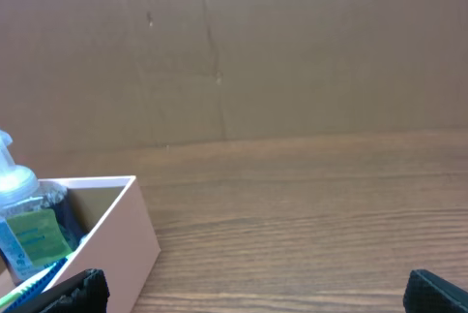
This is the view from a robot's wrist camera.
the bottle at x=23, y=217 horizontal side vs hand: left
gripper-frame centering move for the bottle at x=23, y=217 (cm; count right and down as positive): (-22, 9)
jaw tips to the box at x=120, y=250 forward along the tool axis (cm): 16
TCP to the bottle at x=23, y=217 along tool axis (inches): 7
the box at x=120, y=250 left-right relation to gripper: left
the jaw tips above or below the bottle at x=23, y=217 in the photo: below
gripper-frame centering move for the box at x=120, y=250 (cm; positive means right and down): (-12, 11)
